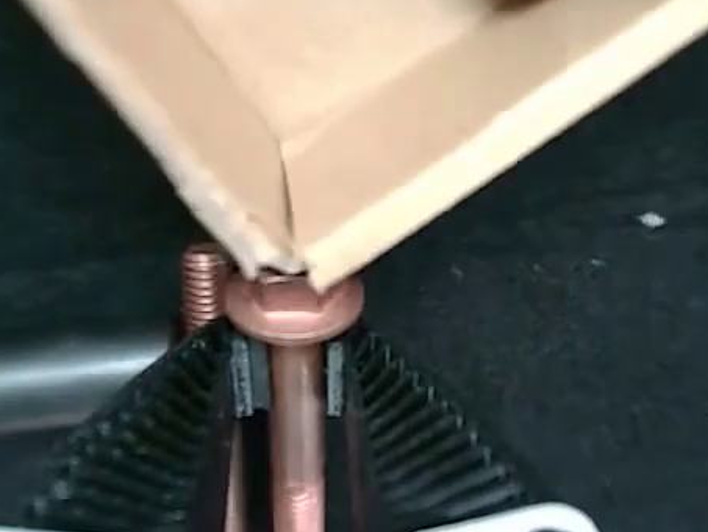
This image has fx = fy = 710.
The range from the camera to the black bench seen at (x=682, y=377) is 192 mm.
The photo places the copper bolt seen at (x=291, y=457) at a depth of 142 mm.
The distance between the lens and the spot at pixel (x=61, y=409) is 153 mm.
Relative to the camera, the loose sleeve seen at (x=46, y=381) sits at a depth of 151 mm.
